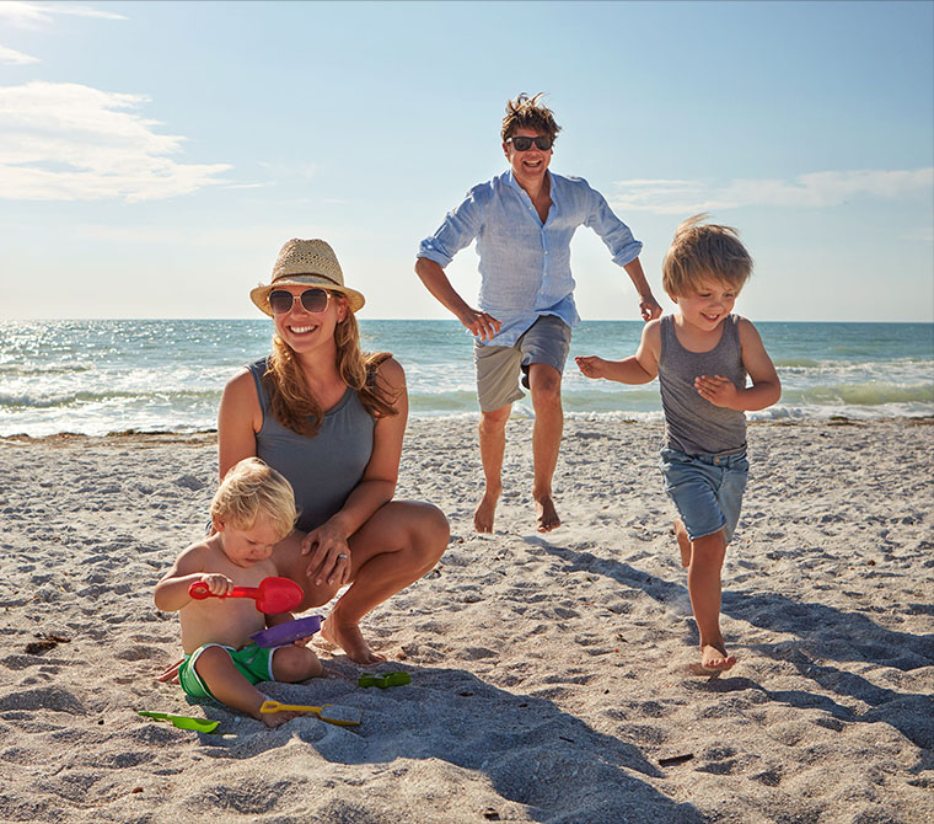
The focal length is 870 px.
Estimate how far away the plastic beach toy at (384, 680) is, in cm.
311.5
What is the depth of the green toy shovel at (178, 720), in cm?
265.4
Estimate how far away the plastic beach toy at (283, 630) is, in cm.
294.3
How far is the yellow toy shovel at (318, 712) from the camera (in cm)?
266.6
